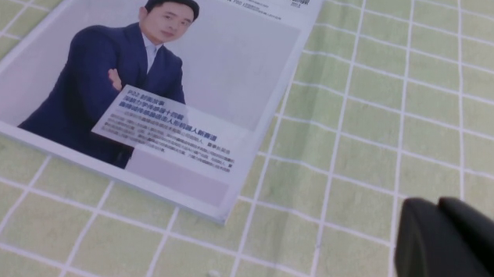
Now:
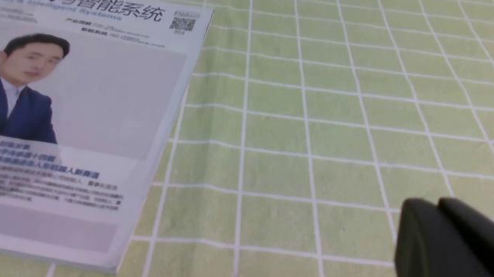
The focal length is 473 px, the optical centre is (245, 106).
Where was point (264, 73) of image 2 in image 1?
[370, 59]
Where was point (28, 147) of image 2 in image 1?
[163, 103]
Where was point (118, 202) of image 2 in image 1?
[230, 165]
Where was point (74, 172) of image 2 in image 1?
[197, 133]
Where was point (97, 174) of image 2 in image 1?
[215, 137]
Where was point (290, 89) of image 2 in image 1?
[392, 79]
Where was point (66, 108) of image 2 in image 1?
[193, 71]
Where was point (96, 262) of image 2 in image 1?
[210, 213]
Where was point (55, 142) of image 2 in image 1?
[183, 102]
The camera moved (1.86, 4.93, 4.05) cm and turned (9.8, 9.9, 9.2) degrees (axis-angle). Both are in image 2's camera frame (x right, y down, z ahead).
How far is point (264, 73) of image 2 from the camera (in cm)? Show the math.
Same point in image 1: (370, 59)
Lens distortion: small
Corrected for the turn = (370, 59) rotated by (-9.8, -9.9, -9.2) degrees = (283, 128)
Shift in y = 128 - 73 = 55 px
Pixels from centre = 128 - 106 = 22 px
Depth = (focal length * move down - pixels from centre * move ahead) / shift = (473 * 4.93 - 22 * 4.05) / 55 = (2331.89 - 89.1) / 55 = 2242.79 / 55 = 40.8 cm
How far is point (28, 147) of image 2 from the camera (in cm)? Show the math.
Same point in image 1: (163, 103)
Lens distortion: small
Corrected for the turn = (163, 103) rotated by (-9.8, -9.9, -9.2) degrees = (81, 207)
Shift in y = 207 - 147 = 60 px
Pixels from centre = 207 - 106 = 101 px
Depth = (focal length * move down - pixels from centre * move ahead) / shift = (473 * 4.93 - 101 * 4.05) / 60 = (2331.89 - 409.05) / 60 = 1922.84 / 60 = 32.0 cm
